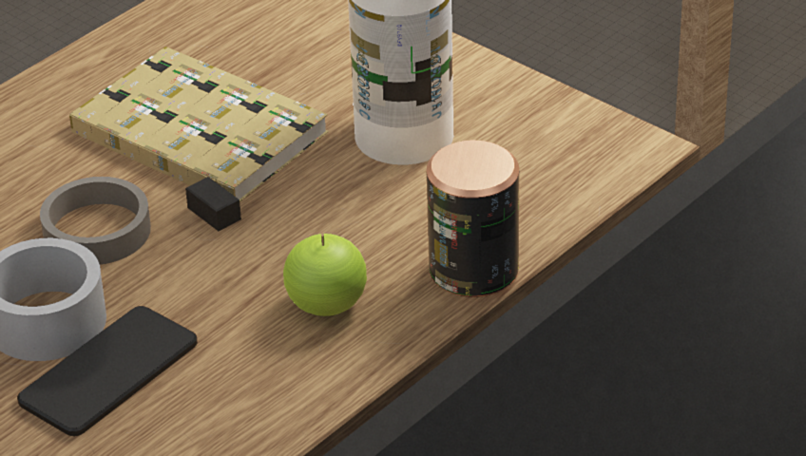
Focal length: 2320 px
Going straight from the spot at pixel (111, 10) to the block at (213, 203) covers 2.0 m.
The book at (199, 123) sits 2.1 m from the camera.
The can at (472, 218) and the book at (199, 123) sit about 0.3 m from each other.
Checking the spot at pixel (111, 10) against the can at (472, 218), the farther from the camera turns out to be the spot at pixel (111, 10).
Measured from the camera, the block at (213, 203) is 2.0 m away.
From where the picture was taken, the spot at pixel (14, 249) is about 1.9 m away.
Seen from the camera, the spot at pixel (694, 95) lies at a depth of 3.3 m.
Looking at the spot at pixel (777, 201) and the spot at pixel (494, 104), the one further back is the spot at pixel (494, 104).
